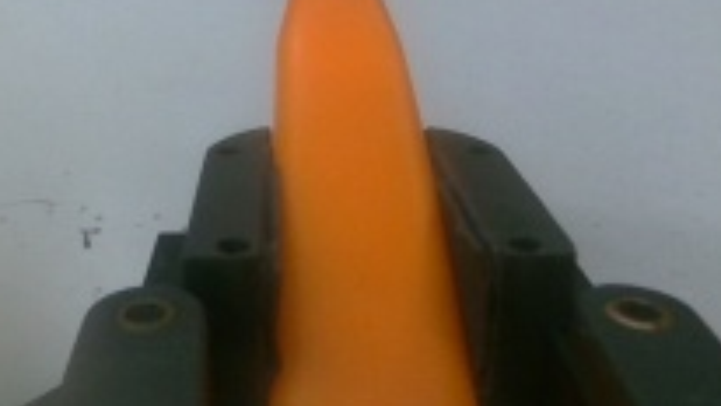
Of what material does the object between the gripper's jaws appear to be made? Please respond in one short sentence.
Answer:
It appears to be made of smooth plastic.
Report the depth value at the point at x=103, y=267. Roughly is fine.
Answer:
around 214 millimetres
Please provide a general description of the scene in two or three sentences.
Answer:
A smooth, elongated orange object lies between the two dark jaws of a gripper. The background is a plain, pale surface with a few small dark marks on the left side.
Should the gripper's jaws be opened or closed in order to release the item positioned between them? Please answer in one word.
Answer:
Opened
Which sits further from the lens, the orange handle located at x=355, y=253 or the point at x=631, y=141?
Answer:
the point at x=631, y=141
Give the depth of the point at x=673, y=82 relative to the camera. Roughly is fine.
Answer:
around 255 millimetres
